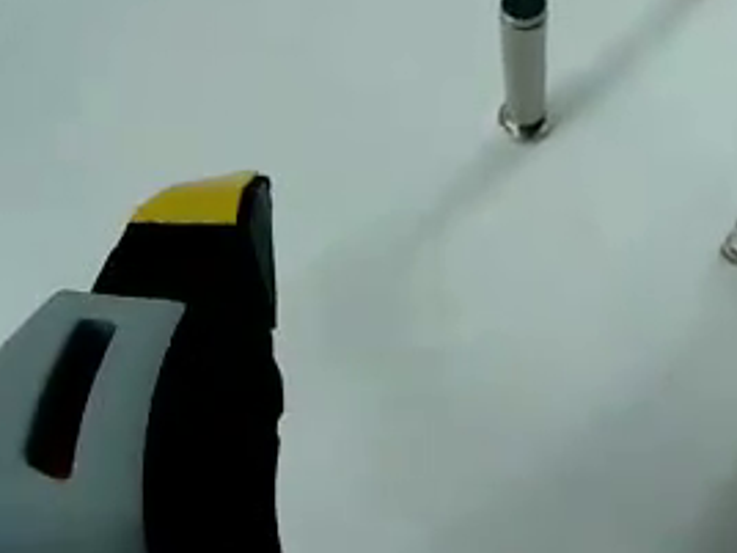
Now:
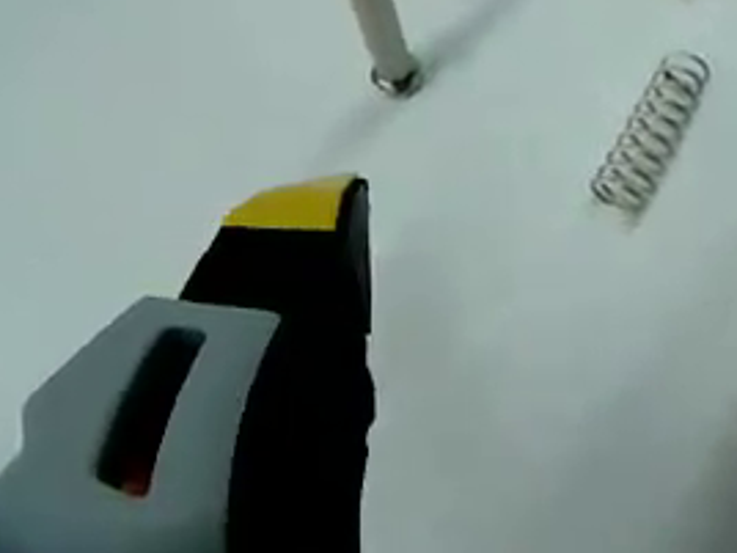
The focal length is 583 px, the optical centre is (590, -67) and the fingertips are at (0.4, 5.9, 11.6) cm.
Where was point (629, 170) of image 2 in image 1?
out of view
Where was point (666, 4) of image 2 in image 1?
out of view
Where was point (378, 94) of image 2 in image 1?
[504, 137]
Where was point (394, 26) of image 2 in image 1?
[541, 79]
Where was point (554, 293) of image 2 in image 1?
[681, 348]
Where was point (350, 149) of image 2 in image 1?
[478, 192]
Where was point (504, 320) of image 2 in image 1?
[635, 369]
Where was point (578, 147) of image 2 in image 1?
[708, 208]
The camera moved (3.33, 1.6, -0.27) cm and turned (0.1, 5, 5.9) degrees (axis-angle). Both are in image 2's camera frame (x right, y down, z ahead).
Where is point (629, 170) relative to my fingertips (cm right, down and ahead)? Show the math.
Same point in image 1: out of view, so can't triangulate
Depth: about 15.9 cm
Right of the camera: about 1.1 cm
Down from the camera: about 6.9 cm
Offset = (right, down, depth) - fingertips = (1.1, 6.9, 15.9) - (0.4, 5.9, 11.6) = (0.7, 1.0, 4.3) cm
Between the fingers? no
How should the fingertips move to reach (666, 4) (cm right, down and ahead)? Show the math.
Same point in image 1: out of view, so can't triangulate
Depth: about 21.0 cm
Right of the camera = (x - centre x) * depth / focal length = (666 - 590) * 21.0 / 583 = 2.7 cm
Down from the camera = (y - centre y) * depth / focal length = (4 - (-67)) * 21.0 / 583 = 2.6 cm
Offset = (right, down, depth) - fingertips = (2.7, 2.6, 21.0) - (0.4, 5.9, 11.6) = (2.3, -3.3, 9.4) cm
Between the fingers? no
